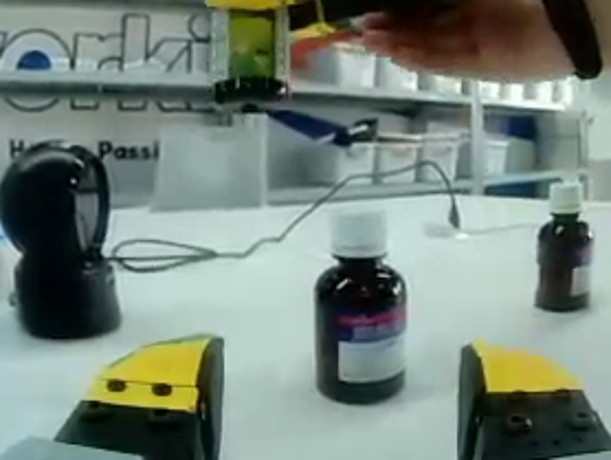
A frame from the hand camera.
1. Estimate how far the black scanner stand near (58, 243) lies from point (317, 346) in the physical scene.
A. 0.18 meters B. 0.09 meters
A.
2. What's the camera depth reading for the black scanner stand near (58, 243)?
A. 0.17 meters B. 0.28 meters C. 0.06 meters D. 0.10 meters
B.
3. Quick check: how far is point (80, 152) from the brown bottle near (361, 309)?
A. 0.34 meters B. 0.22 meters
B.
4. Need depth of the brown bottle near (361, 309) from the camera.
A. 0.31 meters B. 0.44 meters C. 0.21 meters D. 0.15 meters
C.
